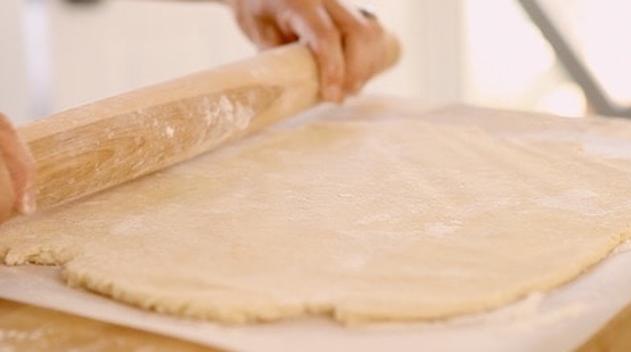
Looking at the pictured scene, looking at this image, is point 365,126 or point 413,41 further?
point 413,41

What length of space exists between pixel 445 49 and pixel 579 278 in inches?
116

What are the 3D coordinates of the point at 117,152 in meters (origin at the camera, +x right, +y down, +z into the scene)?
(-0.19, -0.02, 1.12)

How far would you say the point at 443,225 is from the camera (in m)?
1.00

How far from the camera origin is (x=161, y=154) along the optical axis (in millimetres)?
1175

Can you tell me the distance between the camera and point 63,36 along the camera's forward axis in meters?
2.74

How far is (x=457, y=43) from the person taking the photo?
3815 millimetres

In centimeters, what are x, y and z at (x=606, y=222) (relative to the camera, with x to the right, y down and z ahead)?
(24, 4, 99)

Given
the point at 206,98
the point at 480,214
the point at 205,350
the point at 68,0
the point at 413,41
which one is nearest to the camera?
the point at 205,350

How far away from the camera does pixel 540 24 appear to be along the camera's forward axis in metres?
3.68

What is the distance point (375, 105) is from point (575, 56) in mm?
2297

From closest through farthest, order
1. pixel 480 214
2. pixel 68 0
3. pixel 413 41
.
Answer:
pixel 480 214 < pixel 68 0 < pixel 413 41

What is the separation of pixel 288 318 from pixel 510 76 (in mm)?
3173

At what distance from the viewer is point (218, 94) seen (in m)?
1.25

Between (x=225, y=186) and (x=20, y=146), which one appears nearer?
(x=20, y=146)

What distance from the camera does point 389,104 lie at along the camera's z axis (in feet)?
4.91

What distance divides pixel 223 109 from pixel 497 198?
330 mm

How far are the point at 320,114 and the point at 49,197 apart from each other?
1.58ft

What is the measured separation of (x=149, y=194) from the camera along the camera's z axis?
1150 millimetres

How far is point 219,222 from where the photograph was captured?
1.04 metres

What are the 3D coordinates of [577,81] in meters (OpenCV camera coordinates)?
(0.81, -0.29, 3.67)

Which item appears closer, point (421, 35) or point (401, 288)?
point (401, 288)

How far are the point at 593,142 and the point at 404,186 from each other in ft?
0.93
